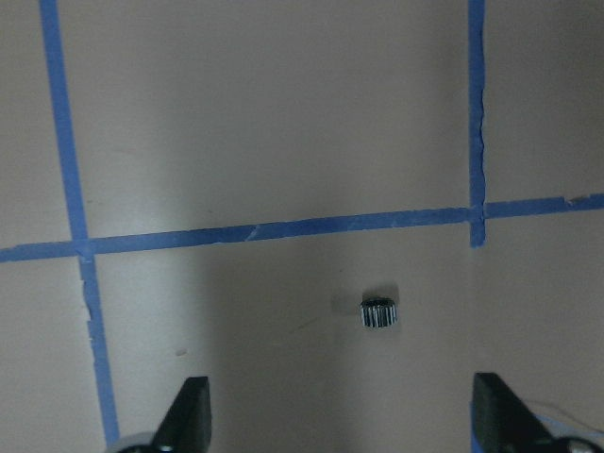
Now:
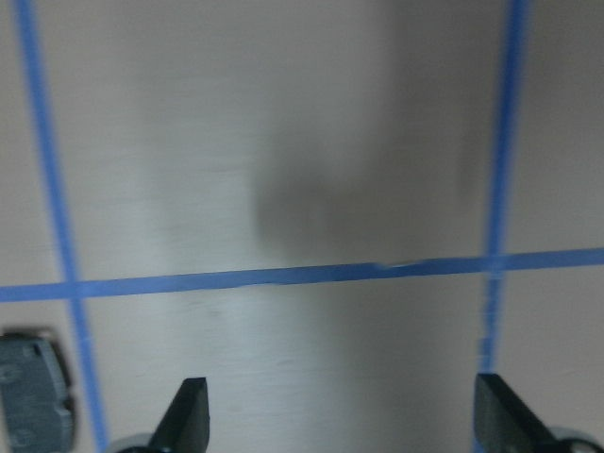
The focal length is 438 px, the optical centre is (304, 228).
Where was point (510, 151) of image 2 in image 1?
[81, 144]
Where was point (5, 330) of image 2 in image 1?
out of view
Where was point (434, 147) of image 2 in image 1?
[13, 141]
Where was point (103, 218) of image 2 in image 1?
out of view
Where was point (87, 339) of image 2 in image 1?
out of view
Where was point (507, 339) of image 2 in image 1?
[115, 321]
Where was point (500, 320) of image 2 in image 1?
[105, 302]
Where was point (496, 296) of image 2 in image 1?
[96, 279]
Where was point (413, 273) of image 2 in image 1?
[16, 258]
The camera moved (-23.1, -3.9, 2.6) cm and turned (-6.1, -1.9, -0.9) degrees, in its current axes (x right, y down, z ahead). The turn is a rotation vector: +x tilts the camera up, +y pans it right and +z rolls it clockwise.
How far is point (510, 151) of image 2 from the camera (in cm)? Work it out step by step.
Match in image 1: (81, 144)
Lens distortion: small
With the camera's turn undone = (81, 144) rotated by (6.1, 1.9, 0.9) degrees = (95, 93)
Parallax in x = 95 − 510 = -415 px
Pixels from centre = 95 − 304 = -209 px
Depth = (focal length × move right − pixels from centre × move ahead) ÷ parallax = (438 × (-23.1) − (-209) × 2.6) ÷ (-415) = (-10117.8 − (-543.4)) ÷ (-415) = -9574.4 ÷ (-415) = 23.1 cm
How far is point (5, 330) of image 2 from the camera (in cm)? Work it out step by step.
Match in image 1: out of view, so can't triangulate
Depth ≈ 26.1 cm
